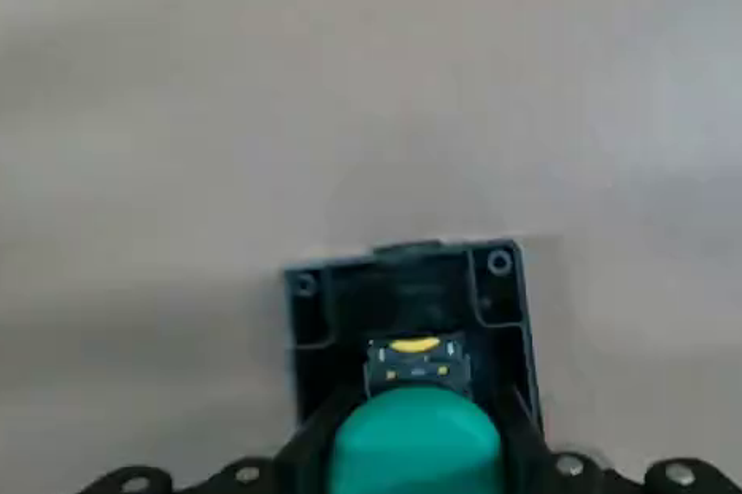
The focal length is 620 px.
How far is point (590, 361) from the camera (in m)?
0.202
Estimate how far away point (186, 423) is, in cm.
21.0
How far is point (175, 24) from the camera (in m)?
0.218
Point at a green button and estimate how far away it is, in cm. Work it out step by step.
Pixel: (417, 475)
Opposite edges: (329, 477), (502, 477)
Size in the image = 502 - 329 = 173 px
Physical size ≈ 3.6 cm
Distance from the camera = focal length * physical size / size in the image = 620 * 3.6 / 173 = 12.9 cm
